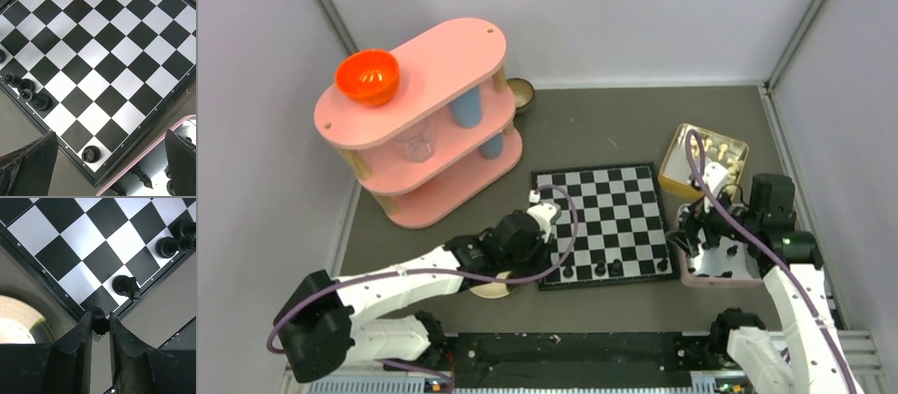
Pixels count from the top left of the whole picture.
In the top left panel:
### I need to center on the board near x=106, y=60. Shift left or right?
left

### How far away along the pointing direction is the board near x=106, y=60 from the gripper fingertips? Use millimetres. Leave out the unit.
175

